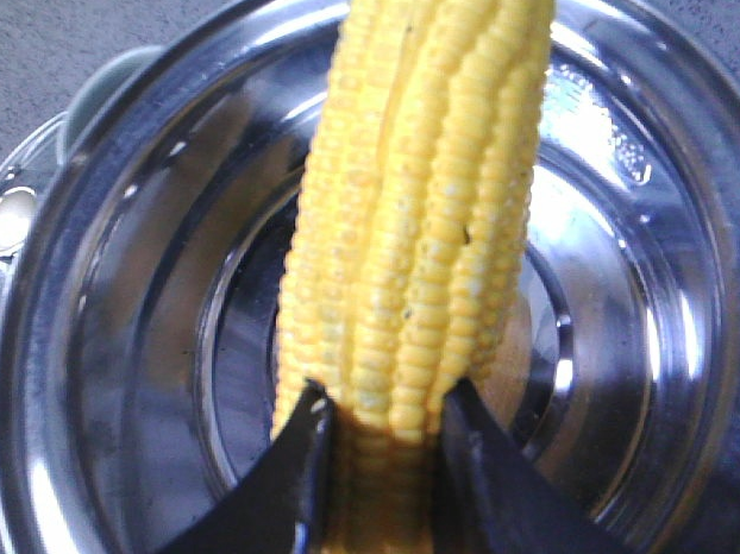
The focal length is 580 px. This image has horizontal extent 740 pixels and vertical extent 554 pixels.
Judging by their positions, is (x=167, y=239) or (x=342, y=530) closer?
(x=342, y=530)

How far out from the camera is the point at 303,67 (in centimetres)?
21.3

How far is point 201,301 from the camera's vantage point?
23.9cm

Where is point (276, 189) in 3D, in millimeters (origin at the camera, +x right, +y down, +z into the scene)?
(-39, -36, 241)

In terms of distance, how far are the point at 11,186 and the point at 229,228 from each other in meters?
0.250

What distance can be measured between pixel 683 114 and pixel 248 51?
14.3 centimetres

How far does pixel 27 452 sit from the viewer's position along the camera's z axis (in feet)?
0.589

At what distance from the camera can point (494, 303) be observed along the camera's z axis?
10.2 cm

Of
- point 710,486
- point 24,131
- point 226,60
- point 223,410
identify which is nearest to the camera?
point 710,486

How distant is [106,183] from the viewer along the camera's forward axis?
8.24 inches

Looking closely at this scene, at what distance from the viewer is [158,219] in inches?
8.73

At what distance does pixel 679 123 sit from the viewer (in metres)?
0.151

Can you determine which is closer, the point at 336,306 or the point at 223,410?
the point at 336,306

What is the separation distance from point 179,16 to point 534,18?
14.62 inches

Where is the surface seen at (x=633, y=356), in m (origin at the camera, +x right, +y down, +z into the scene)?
(0.085, 0.025, 0.188)

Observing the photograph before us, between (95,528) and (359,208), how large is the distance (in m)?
0.135

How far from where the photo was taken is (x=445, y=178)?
9.7 cm

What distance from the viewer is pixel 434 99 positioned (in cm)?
9.7

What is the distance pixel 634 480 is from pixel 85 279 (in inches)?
7.45

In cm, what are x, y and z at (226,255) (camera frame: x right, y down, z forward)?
(-6.0, -0.9, 24.2)

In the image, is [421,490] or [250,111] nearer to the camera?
[421,490]

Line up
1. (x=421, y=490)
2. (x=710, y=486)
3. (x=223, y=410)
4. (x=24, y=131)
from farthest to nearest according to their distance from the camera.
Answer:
(x=24, y=131) → (x=223, y=410) → (x=710, y=486) → (x=421, y=490)
